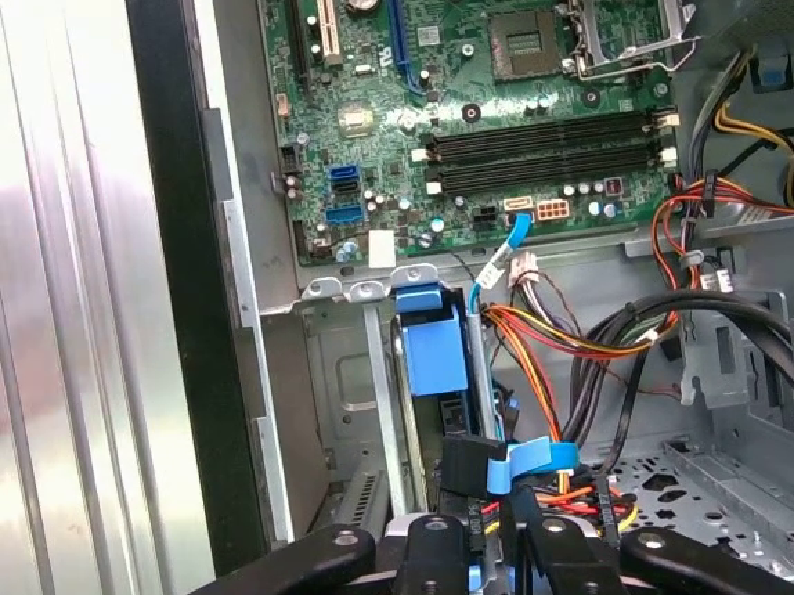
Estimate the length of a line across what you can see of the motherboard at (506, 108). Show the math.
True size: about 24.8 cm
Edge pixels: (273, 108), (671, 108)
Size in the image = 671 - 273 = 398 px
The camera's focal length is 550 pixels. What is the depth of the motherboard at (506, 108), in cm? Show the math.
Depth = focal length * true size / size in the image = 550 * 24.8 / 398 = 34.3 cm
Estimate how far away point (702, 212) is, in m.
0.332
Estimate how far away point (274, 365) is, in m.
0.287
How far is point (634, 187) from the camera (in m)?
0.347
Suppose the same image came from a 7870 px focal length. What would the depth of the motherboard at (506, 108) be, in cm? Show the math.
Depth = focal length * true size / size in the image = 7870 * 24.8 / 398 = 490.4 cm
